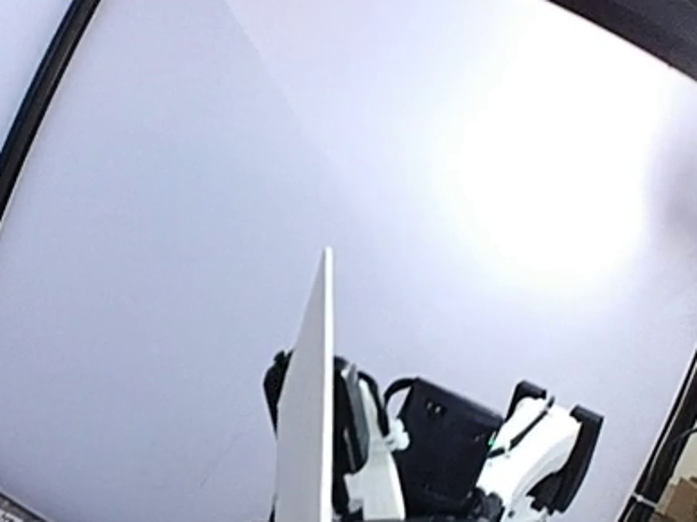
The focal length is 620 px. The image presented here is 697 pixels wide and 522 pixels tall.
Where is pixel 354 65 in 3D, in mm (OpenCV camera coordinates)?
(11, -264, 806)

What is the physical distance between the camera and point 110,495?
2.569 feet

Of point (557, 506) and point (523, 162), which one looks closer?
point (557, 506)

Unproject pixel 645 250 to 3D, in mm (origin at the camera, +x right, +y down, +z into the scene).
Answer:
(397, -21, 762)

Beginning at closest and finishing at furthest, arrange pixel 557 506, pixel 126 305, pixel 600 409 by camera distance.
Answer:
pixel 557 506, pixel 600 409, pixel 126 305

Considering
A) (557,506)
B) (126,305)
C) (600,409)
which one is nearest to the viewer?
(557,506)

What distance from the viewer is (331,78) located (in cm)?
80.7

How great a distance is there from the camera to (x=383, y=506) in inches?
10.16

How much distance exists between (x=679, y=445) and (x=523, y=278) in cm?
32.0

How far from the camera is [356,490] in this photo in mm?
255

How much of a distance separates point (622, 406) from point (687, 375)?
0.105 metres

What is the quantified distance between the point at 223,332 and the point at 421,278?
0.265 m

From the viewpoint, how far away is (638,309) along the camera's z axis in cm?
75.7

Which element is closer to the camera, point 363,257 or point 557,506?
point 557,506

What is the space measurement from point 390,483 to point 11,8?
784 millimetres

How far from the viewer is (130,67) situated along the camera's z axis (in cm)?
83.1

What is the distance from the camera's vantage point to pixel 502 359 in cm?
76.5

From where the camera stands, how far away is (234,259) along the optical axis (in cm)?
79.8

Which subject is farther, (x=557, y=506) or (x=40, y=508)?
(x=40, y=508)

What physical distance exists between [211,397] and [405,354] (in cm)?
26.1

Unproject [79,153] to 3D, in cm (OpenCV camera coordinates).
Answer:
(-38.4, -16.2, 82.7)

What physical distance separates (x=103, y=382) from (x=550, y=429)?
1.946 ft

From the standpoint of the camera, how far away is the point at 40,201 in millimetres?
826
